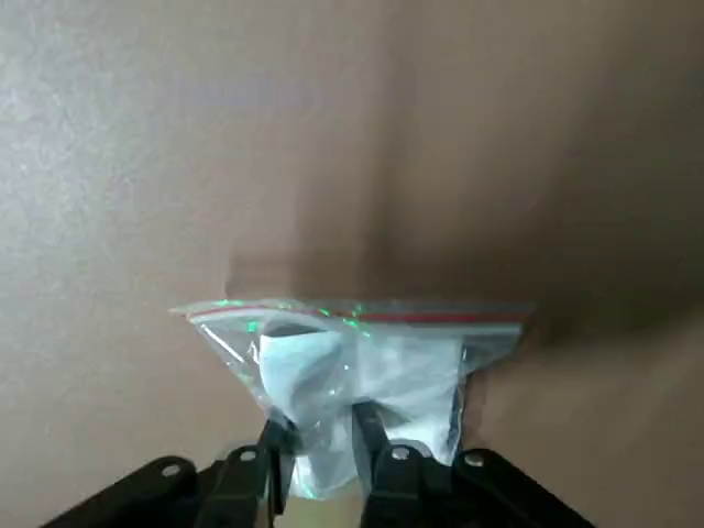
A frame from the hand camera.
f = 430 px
Which is the far one, point <408, 91> or point <158, 457>? Answer: Point <158, 457>
Which is the far one, point <274, 463> or point <620, 504>? Answer: Point <620, 504>
Which is the far one, point <95, 98> or point <437, 240>? Answer: Point <437, 240>
distance camera point <661, 178> Answer: 3.9 in
How far apart, point to point, are point <437, 240> and point <620, 504>? Answer: 7.3 in
Now find how far point <274, 463> is from point <95, 98>. Answer: 3.9 in
